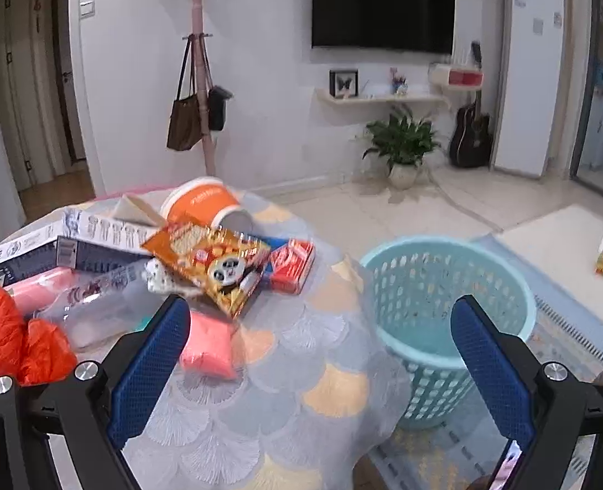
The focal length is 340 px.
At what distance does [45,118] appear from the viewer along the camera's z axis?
230.2 cm

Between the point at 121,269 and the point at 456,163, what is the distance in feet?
8.39

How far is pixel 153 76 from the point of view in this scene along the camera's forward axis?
4.887 ft

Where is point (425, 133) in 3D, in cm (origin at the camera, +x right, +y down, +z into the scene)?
(74.9, -66.5, 188.7)

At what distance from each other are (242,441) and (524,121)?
270.2 centimetres

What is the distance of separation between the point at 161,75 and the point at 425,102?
1704 millimetres

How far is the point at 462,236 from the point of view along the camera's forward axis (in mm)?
1663

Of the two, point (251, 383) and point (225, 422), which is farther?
point (251, 383)

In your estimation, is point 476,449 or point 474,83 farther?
point 474,83

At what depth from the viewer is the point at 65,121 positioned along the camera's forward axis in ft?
8.54

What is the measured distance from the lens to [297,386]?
0.25 m

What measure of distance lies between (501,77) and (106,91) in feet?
8.90

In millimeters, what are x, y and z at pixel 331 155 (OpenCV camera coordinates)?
(184, -558, 2086)

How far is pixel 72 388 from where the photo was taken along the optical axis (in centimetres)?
6.2

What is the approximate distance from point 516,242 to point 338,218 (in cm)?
105.1

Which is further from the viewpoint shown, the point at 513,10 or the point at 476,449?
the point at 513,10

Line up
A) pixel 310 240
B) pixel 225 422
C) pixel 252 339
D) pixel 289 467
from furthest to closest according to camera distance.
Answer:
pixel 310 240 → pixel 252 339 → pixel 225 422 → pixel 289 467

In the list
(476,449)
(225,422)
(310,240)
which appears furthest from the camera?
(476,449)

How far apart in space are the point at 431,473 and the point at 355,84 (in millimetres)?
1963

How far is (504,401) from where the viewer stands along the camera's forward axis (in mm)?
70

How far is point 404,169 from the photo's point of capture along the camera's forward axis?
2.02 metres

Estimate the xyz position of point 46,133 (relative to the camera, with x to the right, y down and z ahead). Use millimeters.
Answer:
(-2370, -936, 2359)

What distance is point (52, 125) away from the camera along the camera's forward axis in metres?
2.42
